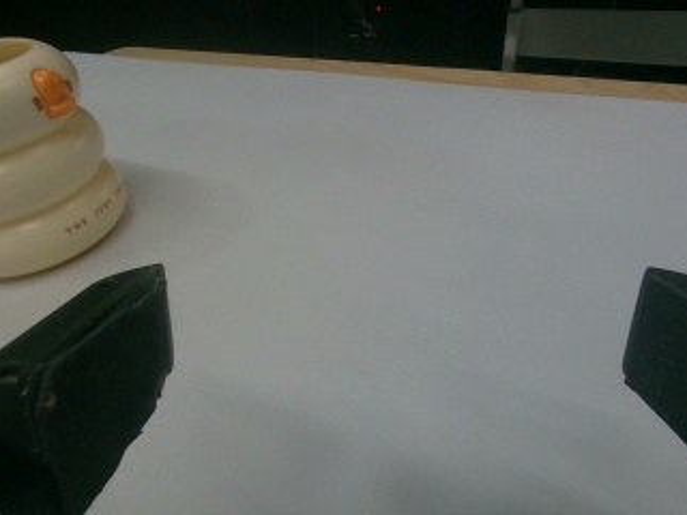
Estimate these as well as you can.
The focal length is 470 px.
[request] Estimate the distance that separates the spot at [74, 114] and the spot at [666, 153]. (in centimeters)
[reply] 34.6
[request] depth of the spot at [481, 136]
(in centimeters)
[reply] 33.0
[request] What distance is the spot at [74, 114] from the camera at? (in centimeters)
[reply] 23.7
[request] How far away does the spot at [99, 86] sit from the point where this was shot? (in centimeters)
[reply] 48.0
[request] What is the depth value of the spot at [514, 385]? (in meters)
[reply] 0.174
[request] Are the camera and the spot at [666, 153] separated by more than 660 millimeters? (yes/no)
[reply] no
